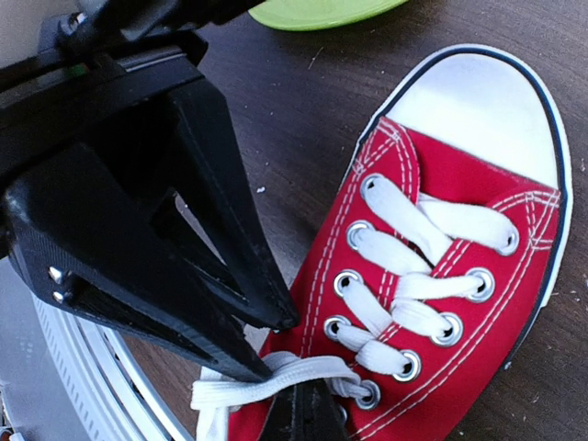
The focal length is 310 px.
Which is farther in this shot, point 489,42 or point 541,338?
point 489,42

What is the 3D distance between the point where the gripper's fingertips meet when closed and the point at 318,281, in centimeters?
3.5

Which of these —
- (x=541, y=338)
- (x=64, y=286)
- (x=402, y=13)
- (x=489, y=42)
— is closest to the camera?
(x=64, y=286)

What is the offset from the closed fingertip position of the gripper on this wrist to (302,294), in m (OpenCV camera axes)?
(0.000, -0.029, 0.010)

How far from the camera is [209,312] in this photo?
68 mm

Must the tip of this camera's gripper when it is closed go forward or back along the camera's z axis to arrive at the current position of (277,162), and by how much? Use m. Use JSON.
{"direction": "forward", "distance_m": 0.078}

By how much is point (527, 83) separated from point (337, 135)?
0.319 ft

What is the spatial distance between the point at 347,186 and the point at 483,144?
0.05 metres

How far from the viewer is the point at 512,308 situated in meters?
0.08

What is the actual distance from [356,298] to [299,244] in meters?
0.07

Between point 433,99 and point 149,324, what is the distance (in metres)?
0.12

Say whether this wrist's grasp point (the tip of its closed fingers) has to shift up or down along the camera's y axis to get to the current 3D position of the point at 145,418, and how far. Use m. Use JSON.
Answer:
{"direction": "down", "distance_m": 0.093}

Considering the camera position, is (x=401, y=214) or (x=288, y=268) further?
(x=288, y=268)

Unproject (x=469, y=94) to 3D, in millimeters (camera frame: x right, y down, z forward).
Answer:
(58, -42, 88)

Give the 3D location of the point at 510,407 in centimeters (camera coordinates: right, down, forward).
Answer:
(9.1, 8.1, 9.5)

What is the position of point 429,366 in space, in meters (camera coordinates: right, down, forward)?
(0.037, 0.042, 0.077)

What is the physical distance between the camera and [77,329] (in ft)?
0.76

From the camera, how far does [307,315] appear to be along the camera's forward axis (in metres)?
0.10

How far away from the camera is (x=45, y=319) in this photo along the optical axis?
0.27 meters

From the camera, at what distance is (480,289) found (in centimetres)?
7.8

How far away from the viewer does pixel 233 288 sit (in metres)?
0.10

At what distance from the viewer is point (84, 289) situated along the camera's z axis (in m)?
0.08

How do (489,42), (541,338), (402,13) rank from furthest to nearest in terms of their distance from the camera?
(402,13)
(489,42)
(541,338)

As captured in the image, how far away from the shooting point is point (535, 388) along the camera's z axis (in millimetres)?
92

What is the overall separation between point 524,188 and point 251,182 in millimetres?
137

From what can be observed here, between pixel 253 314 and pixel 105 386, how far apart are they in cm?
21.1
